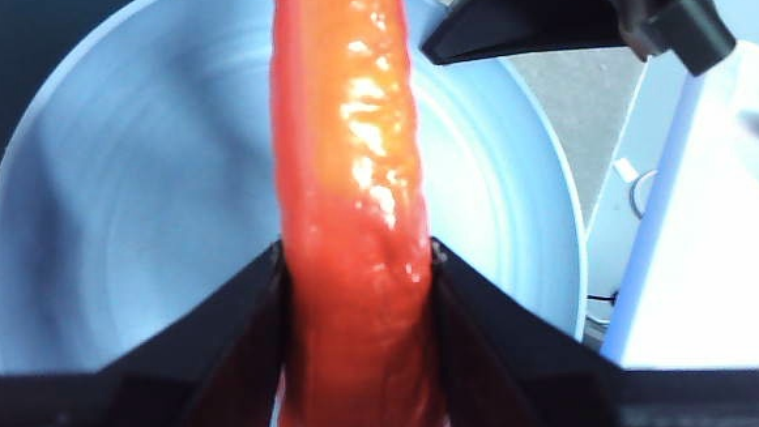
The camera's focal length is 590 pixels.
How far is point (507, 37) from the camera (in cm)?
21.8
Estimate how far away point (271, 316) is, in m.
0.105
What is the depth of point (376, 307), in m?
0.107
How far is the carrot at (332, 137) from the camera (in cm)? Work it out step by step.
True size ≈ 2.9 cm
Opposite edges: (273, 139), (418, 136)
Apparent size = sqrt((418 - 273)^2 + (139 - 136)^2) = 145 px
Distance = focal length * true size / apparent size = 590 * 2.9 / 145 = 11.8 cm
